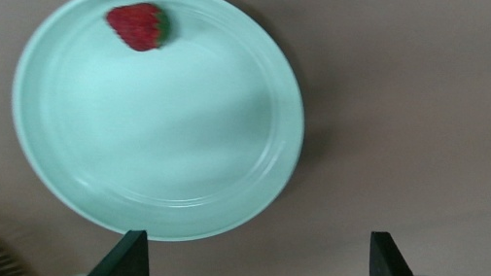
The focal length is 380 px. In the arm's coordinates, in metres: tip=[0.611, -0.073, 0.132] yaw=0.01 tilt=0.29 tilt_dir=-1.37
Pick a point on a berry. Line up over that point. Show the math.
Berry: pixel (139, 24)
Spot straight below the gripper: (259, 115)
Error right in the image: about -0.073 m
Error up in the image: about 0.076 m
Image right, in the arm's axes = (cos(yaw), sin(yaw)) = (cos(0.01), sin(0.01)) = (1.000, 0.010)
Image up, in the arm's axes = (-sin(yaw), cos(yaw)) = (-0.010, 1.000)
Move = error right * image right + error up * image up = -0.073 * (1.000, 0.010) + 0.076 * (-0.010, 1.000) = (-0.074, 0.075) m
Goal = tip + move = (0.611, -0.073) + (-0.074, 0.075) = (0.537, 0.002) m
Distance to move = sqrt((-0.074)^2 + 0.075^2) = 0.105 m
Lined up to begin with (within 0.02 m)? 0.105 >= 0.02, so no
